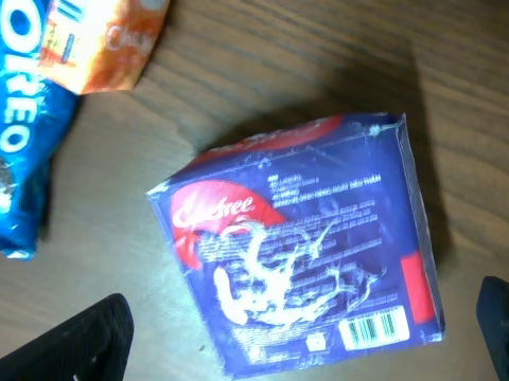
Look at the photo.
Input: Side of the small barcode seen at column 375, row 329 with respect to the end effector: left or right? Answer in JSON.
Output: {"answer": "right"}
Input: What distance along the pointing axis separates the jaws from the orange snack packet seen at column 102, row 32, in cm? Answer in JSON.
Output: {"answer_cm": 9.3}
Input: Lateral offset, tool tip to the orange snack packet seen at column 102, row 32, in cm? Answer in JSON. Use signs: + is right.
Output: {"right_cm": -8.5}
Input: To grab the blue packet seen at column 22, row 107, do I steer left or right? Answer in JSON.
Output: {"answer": "left"}
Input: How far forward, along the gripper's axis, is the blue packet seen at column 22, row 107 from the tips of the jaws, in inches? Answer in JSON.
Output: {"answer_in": 4.6}
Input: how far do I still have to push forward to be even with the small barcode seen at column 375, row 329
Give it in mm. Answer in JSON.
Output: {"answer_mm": 54}
